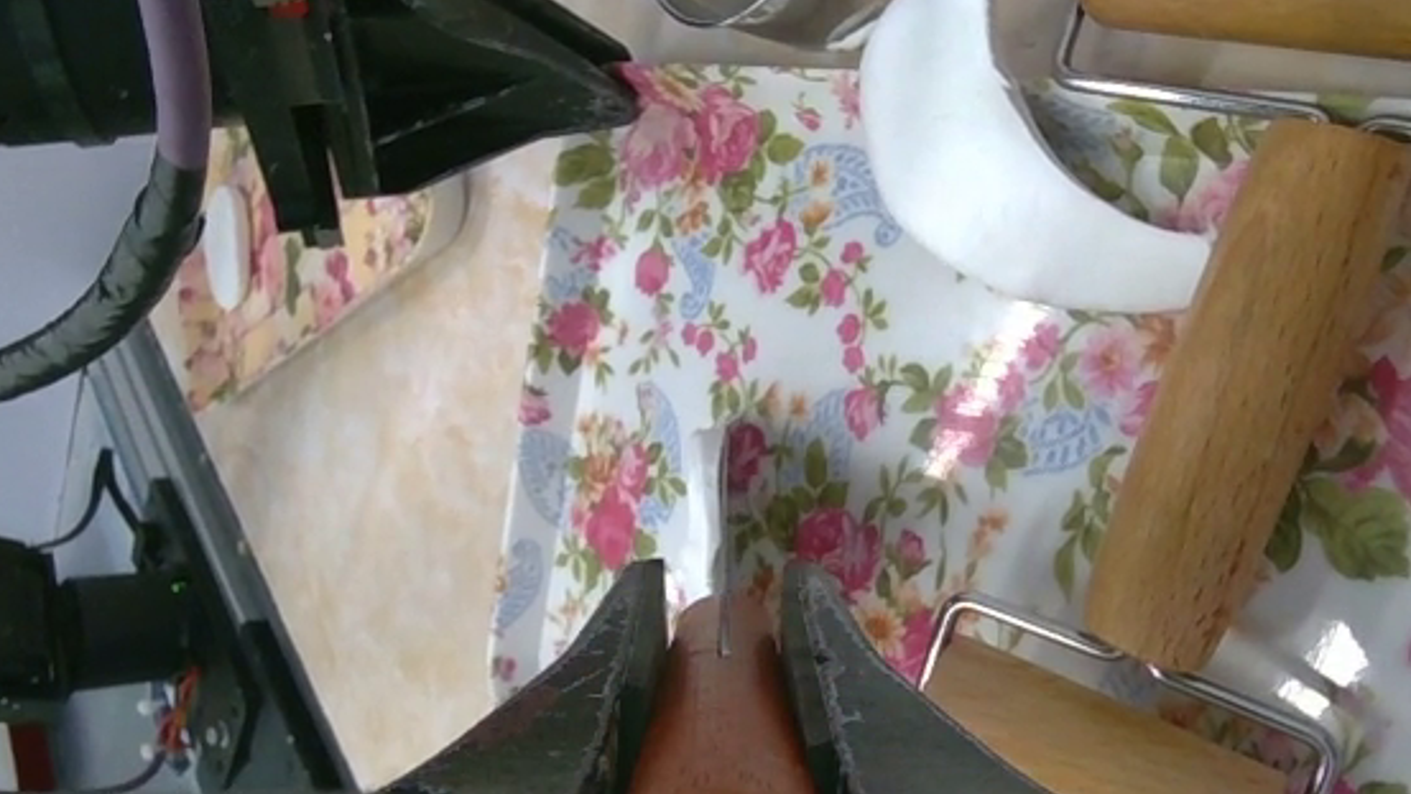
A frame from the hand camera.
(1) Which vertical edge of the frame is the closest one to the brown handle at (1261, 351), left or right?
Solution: right
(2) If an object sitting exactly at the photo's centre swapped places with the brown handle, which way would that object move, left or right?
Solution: right
